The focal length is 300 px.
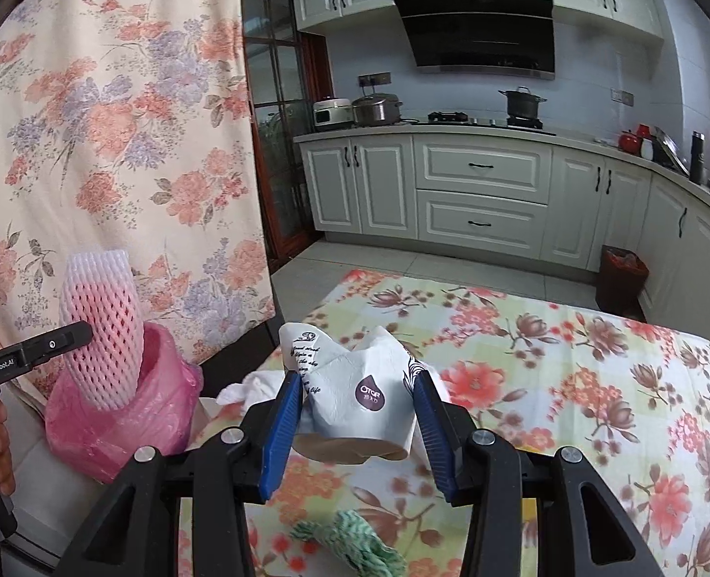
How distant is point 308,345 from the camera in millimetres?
129

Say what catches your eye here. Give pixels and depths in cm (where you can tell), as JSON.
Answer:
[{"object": "white tissue", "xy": [253, 388], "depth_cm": 29.6}, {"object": "net", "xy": [103, 325]}, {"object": "bin", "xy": [160, 418], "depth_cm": 25.9}, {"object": "crumpled white paper cup", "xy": [356, 388], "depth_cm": 11.1}, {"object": "floral table", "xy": [601, 398], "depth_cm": 24.4}]

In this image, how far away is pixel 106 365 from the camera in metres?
0.172

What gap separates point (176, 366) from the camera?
1.030ft

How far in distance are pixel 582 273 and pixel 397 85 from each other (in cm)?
172.4

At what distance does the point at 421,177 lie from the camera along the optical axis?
158.0 cm

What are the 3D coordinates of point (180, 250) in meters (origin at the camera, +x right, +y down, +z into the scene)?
(-0.352, -0.080, 0.538)

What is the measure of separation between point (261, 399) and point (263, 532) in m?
0.137

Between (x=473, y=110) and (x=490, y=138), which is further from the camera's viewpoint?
(x=473, y=110)

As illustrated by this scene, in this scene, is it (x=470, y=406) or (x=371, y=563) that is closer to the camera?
(x=371, y=563)

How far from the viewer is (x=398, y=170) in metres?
1.623

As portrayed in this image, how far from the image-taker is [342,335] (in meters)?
0.406

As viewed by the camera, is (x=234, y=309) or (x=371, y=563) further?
(x=234, y=309)

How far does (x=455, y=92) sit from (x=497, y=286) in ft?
4.289

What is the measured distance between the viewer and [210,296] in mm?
620

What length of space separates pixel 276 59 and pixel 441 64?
3.693 feet

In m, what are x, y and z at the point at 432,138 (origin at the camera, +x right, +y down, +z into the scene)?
(0.406, -0.799, 1.429)

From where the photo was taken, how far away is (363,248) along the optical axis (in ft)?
6.700
